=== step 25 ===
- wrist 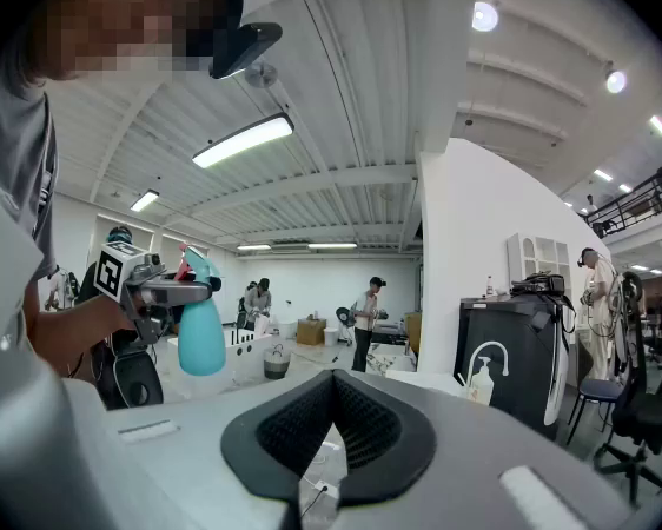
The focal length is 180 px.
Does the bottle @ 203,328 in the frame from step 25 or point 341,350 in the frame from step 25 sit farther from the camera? point 341,350 in the frame from step 25
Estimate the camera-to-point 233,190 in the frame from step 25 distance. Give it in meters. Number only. 2.64
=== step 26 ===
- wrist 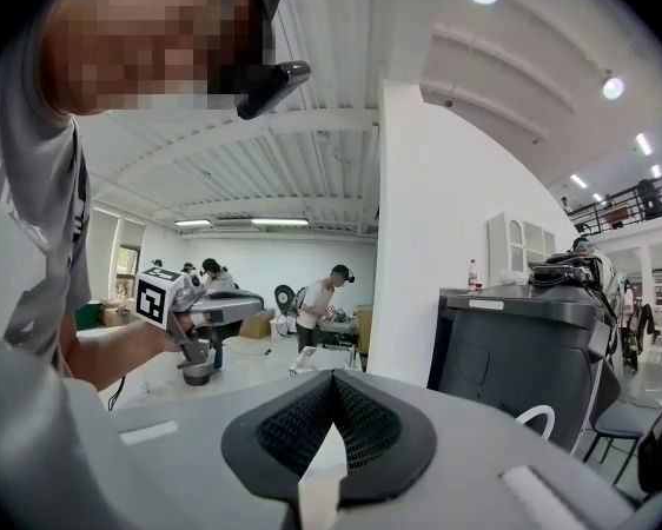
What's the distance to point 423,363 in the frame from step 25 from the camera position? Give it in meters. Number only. 1.11
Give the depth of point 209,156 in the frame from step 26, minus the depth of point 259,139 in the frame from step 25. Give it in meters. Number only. 0.64
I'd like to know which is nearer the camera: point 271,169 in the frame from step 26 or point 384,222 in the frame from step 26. point 384,222 in the frame from step 26
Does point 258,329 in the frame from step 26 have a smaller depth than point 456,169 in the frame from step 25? Nope
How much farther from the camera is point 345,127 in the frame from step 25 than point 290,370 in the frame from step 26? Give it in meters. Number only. 0.58
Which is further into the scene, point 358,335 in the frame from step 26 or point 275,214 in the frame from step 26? point 275,214 in the frame from step 26
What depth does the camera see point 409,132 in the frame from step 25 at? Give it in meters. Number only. 1.48
